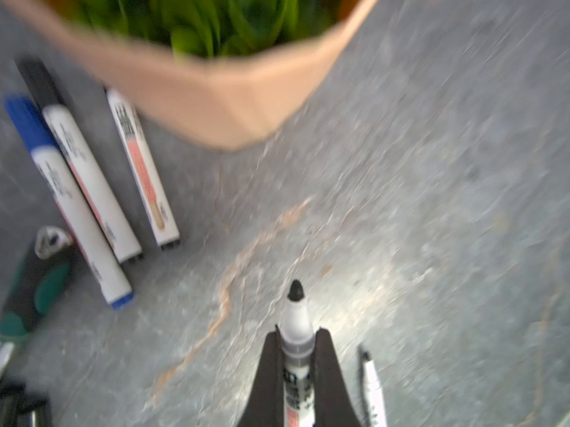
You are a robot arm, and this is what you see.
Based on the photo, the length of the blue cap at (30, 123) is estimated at 0.034 meters.
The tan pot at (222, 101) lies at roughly 0.077 meters from the camera.
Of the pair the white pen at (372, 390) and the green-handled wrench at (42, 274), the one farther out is the white pen.
